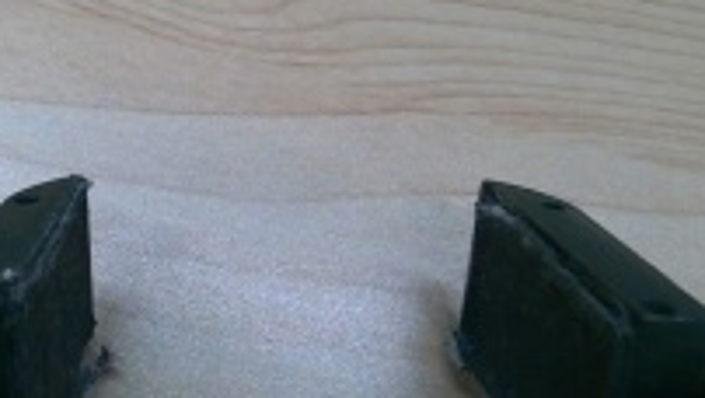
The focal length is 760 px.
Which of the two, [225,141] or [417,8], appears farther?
[417,8]

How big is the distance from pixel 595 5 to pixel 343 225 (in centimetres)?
6.8

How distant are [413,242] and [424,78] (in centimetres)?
3.2

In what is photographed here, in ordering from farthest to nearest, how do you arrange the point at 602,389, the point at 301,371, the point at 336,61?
the point at 336,61 → the point at 301,371 → the point at 602,389

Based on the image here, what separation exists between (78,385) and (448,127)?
0.072m

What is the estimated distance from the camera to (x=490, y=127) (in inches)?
5.15

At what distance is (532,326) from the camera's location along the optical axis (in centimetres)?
8.2

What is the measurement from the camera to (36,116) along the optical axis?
0.118m

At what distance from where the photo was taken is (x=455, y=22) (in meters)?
0.142

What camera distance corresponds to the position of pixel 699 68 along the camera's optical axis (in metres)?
0.144

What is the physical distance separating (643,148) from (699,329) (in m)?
0.068

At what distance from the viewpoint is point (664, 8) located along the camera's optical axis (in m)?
0.151

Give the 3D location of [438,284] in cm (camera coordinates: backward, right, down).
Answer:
(-11.4, 1.2, 1.2)

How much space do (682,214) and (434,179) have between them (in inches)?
1.50

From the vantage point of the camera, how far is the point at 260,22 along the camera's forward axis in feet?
0.445

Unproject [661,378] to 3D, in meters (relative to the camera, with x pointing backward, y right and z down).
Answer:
(-0.071, 0.026, 0.016)

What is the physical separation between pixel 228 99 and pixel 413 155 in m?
0.032

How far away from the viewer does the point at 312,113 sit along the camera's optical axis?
0.416ft

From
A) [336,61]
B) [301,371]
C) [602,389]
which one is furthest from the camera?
[336,61]

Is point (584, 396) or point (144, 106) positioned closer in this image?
point (584, 396)

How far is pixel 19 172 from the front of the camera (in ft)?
0.368

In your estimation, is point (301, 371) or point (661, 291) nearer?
point (661, 291)

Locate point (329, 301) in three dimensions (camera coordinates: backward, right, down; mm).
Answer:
(-110, -4, 15)
